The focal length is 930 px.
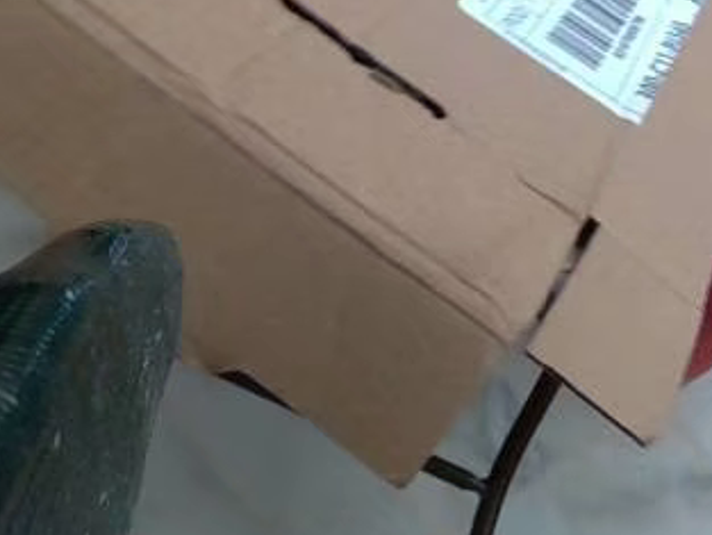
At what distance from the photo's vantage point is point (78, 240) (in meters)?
0.088

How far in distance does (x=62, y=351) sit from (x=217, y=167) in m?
0.081

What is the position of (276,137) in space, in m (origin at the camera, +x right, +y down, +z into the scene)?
(-0.013, -0.021, 0.151)

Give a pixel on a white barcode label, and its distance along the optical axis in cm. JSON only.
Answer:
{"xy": [588, 7], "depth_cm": 22.5}

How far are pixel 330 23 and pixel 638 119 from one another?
73mm

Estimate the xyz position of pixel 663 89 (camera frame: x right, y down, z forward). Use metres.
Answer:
(0.073, -0.042, 0.215)

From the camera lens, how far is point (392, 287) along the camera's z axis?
5.66 inches

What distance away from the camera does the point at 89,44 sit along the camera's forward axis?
0.150 meters

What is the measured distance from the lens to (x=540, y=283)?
0.501 ft

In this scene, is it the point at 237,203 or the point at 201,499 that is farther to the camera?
the point at 201,499

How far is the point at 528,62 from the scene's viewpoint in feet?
0.645

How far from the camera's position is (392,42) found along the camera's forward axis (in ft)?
0.592

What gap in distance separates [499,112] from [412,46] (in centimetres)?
2.2

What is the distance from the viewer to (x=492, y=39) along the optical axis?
7.74 inches

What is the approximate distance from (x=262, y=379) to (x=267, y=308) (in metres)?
0.011

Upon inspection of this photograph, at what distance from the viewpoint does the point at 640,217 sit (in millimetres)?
178

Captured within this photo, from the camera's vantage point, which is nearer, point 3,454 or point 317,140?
point 3,454

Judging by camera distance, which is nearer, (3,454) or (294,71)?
(3,454)
